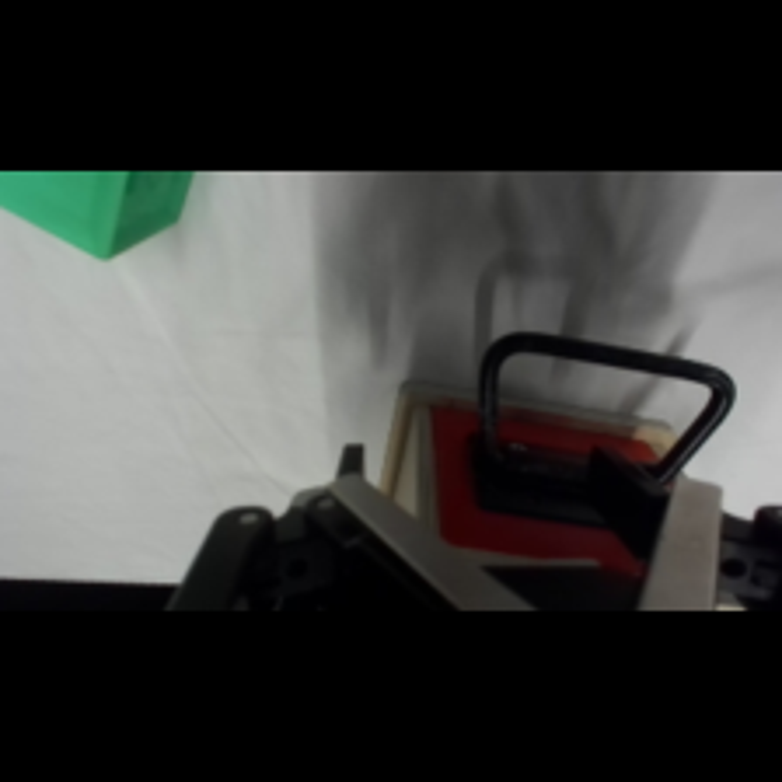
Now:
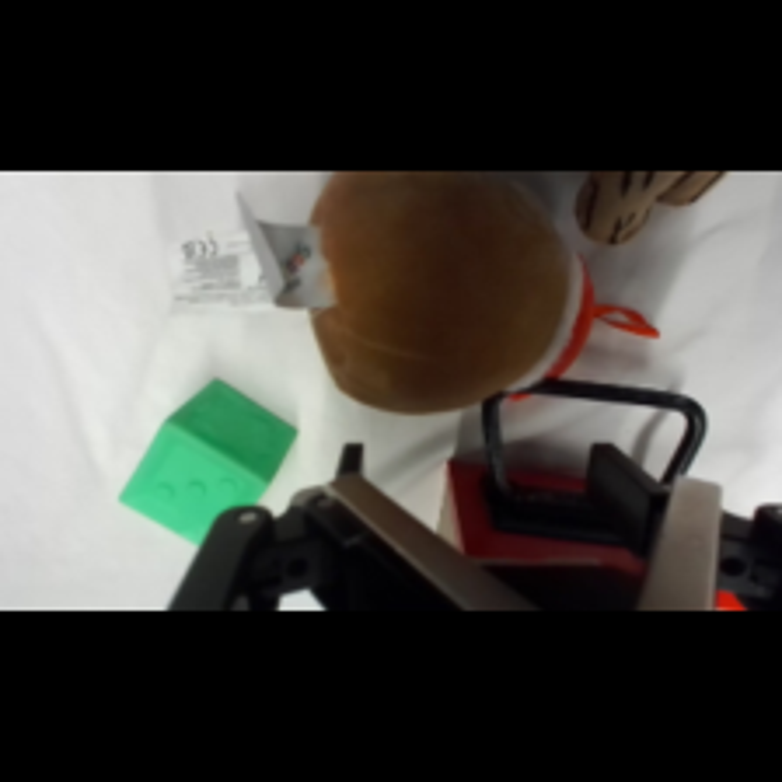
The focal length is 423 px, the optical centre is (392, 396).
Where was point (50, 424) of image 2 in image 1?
out of view
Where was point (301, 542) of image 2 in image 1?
on the gripper
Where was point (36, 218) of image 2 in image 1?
out of view
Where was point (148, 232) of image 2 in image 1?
out of view
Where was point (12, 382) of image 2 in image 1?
out of view
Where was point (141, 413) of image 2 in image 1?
out of view
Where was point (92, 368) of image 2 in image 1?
out of view
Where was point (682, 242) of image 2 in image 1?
out of view
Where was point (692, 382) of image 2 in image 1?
out of view
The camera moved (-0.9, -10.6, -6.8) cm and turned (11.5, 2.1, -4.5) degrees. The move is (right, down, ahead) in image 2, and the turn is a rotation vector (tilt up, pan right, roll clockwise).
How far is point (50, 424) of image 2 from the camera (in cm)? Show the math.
Match in image 1: out of view, so can't triangulate
Depth by eye ≈ 24.8 cm
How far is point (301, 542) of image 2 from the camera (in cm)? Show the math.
Match in image 1: it moves with the camera, so can't triangulate
Depth by eye ≈ 10.2 cm
